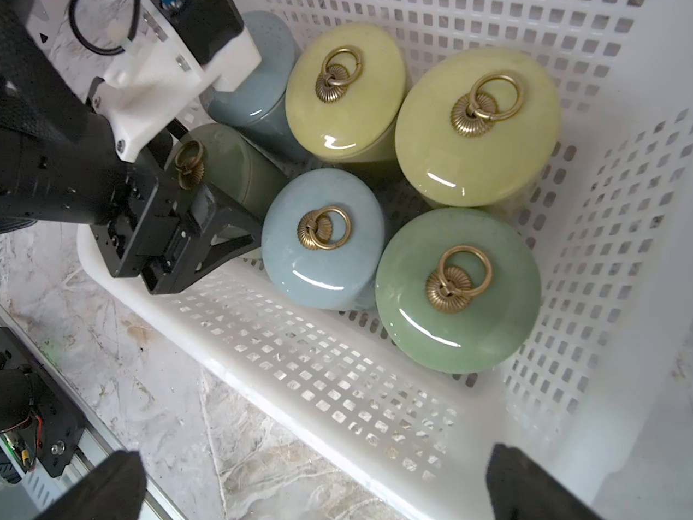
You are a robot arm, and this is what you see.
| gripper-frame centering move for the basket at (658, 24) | right 16 centimetres / up 10 centimetres |
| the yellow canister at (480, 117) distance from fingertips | 16 centimetres |
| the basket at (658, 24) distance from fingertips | 24 centimetres |
